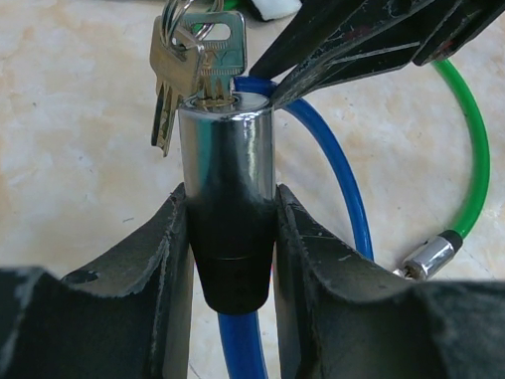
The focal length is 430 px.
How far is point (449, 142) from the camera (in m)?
0.42
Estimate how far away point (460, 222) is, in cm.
36.6
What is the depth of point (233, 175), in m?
0.10
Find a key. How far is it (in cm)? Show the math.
Pixel: (226, 56)
Edges: (212, 12), (217, 100)
Apparent span = sqrt((217 - 212)^2 + (100 - 12)^2) = 88 px
True span ≈ 2.1 cm
Depth = focal length * true span / apparent span = 430 * 2.1 / 88 = 10.3 cm
